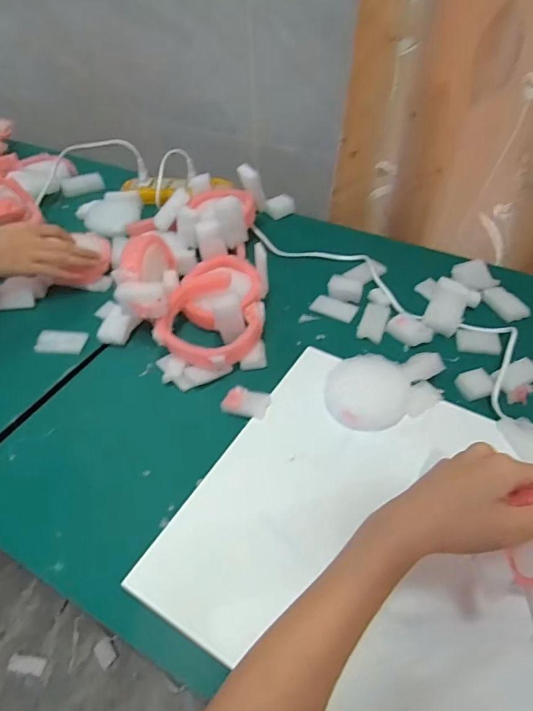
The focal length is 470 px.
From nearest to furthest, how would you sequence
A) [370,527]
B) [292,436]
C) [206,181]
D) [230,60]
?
1. [370,527]
2. [292,436]
3. [206,181]
4. [230,60]

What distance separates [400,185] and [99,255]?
0.462m

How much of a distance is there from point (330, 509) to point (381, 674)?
117 mm

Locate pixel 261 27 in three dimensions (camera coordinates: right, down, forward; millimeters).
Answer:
(-8, -513, 732)

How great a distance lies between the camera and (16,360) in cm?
53.4

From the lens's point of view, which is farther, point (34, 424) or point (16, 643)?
point (16, 643)

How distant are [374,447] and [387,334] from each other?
0.527 feet

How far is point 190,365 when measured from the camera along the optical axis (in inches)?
19.80

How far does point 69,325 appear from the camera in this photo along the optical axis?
0.562 meters

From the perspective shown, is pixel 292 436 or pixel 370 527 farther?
pixel 292 436

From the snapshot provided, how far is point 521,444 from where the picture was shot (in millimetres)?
425

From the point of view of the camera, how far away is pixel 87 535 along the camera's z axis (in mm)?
393

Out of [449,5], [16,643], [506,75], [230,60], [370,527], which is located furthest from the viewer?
[16,643]

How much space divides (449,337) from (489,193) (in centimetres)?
19.9

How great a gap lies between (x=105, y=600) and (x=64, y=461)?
13.8cm

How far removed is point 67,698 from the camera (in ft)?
3.033

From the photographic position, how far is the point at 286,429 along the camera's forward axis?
0.448 m

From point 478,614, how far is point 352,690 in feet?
0.335

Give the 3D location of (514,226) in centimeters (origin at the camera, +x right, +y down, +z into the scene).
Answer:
(32.1, -16.7, 60.6)

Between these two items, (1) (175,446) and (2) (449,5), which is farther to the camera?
(2) (449,5)

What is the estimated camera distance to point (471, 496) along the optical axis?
0.278m

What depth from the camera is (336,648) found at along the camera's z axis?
278mm

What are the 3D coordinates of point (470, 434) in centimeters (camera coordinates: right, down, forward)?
(19.2, 7.5, 44.1)
